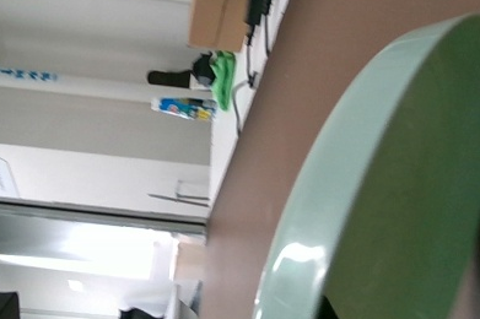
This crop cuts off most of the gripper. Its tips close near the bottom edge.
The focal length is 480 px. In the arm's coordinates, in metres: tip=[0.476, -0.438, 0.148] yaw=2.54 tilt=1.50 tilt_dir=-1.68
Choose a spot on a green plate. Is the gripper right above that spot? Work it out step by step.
Green plate: at (377, 228)
Going straight down, the gripper lands: right of the picture
Offset right in the picture ≈ 0.015 m, ignoring height (the point only appears left of the landing spot because of the viewpoint)
Offset up in the picture ≈ 0.031 m
Picture right, in the arm's axes = (cos(yaw), sin(yaw)) = (cos(2.54), sin(2.54)) = (-0.824, 0.566)
Picture up, in the arm's axes = (-sin(yaw), cos(yaw)) = (-0.566, -0.824)
Move = offset right · picture right + offset up · picture up = 0.015 · (-0.824, 0.566) + 0.031 · (-0.566, -0.824) = (-0.030, -0.017) m
Target = tip + move = (0.476, -0.438) + (-0.030, -0.017) = (0.446, -0.455) m
Distance to move = √((-0.030)² + (-0.017)²) = 0.034 m
Lined up (within 0.02 m)? 0.034 ≥ 0.02, so no
